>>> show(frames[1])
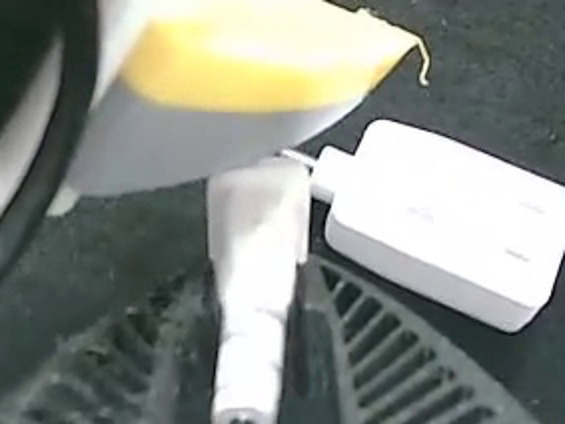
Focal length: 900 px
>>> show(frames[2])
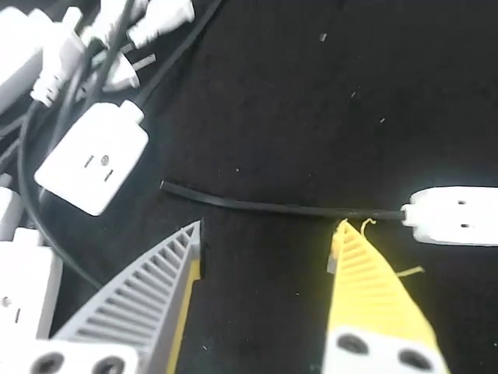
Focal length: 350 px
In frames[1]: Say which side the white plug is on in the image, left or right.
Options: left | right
right
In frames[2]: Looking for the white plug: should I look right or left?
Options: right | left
left
